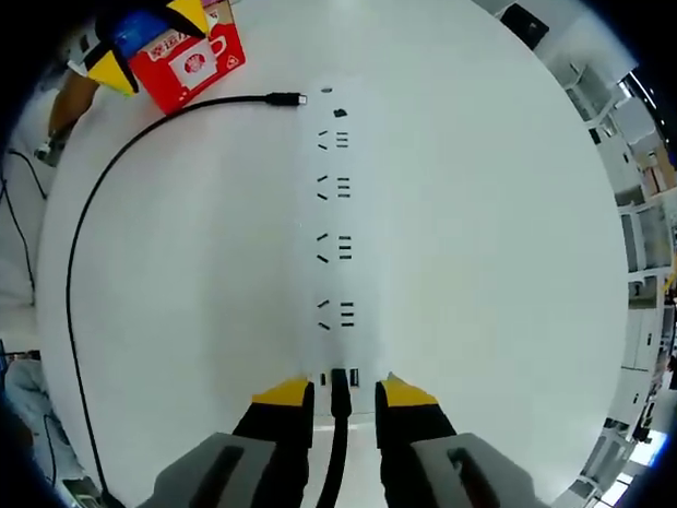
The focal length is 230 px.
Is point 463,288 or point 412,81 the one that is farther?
point 412,81

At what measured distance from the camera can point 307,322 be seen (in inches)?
5.30

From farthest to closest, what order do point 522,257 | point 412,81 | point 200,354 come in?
point 412,81, point 522,257, point 200,354

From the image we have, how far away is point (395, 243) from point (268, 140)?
12.1cm

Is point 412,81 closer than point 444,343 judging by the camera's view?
No

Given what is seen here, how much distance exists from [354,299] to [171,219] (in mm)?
149

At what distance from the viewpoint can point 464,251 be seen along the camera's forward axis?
14.7 cm

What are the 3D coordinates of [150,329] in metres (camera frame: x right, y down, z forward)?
(-0.147, 0.056, 0.128)

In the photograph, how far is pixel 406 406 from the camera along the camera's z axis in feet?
0.24

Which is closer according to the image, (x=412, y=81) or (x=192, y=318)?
(x=192, y=318)

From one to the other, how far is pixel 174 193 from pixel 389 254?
0.17m

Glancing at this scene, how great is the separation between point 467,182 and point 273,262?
15.7 cm

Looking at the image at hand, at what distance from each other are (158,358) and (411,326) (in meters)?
0.19

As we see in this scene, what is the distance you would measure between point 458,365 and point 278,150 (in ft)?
0.66

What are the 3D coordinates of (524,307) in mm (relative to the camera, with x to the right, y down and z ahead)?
(155, 42, 143)

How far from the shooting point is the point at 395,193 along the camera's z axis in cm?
15.1

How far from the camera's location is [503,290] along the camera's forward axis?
5.67 inches

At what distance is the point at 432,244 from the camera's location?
14.7 cm

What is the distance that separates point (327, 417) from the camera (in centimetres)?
11.6

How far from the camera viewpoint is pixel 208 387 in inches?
4.86

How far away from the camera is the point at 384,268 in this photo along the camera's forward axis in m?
0.14

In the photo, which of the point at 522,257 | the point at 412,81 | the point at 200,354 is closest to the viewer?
the point at 200,354

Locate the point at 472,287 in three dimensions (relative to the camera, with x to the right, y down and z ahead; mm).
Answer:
(95, 23, 143)
